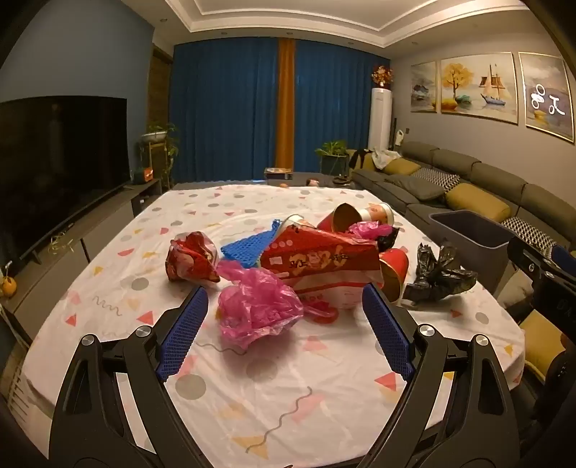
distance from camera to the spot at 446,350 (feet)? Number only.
0.2
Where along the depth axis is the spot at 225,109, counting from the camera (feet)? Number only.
9.7
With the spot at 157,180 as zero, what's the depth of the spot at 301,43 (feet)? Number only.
2.1
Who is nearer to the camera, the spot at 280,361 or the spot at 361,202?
spot at 280,361
